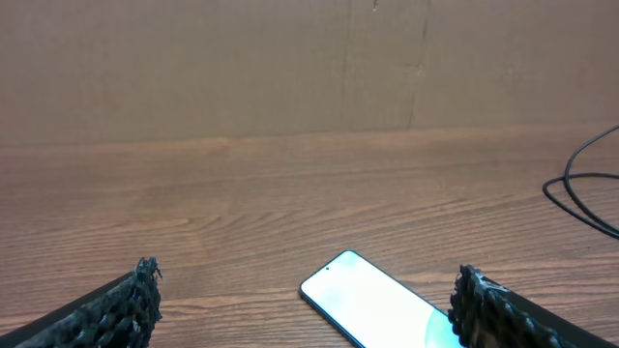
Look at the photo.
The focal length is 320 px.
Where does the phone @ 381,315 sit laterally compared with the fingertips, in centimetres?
Close to 6.1 cm right.
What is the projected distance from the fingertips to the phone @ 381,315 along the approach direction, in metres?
0.116 m or so.
